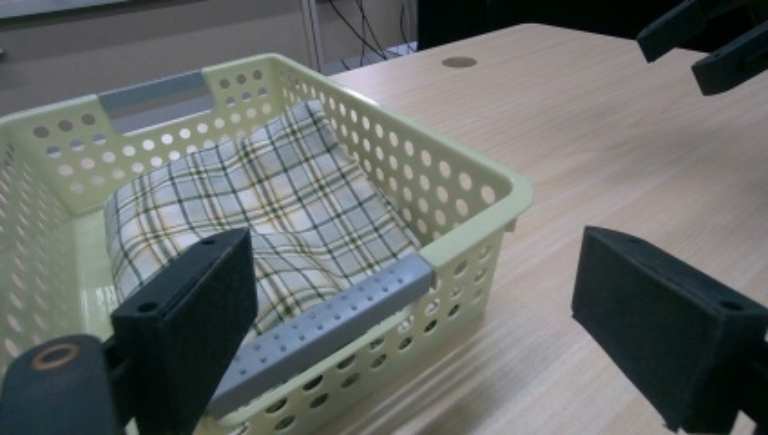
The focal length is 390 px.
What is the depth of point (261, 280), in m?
0.177
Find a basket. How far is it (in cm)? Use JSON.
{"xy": [80, 144], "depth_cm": 30.0}
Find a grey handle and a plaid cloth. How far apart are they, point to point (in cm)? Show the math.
Grey handle: pixel (305, 339), depth ≈ 11.4 cm
Plaid cloth: pixel (278, 183), depth ≈ 25.0 cm
Gap in the image plane ≈ 7.2 cm
Depth gap = 25.0 - 11.4 = 13.6 cm
Straight-line distance = sqrt(gap in the image plane^2 + depth gap^2) = sqrt(7.2^2 + 13.6^2) = 15.4 cm
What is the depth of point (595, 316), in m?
0.089
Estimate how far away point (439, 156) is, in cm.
20.5
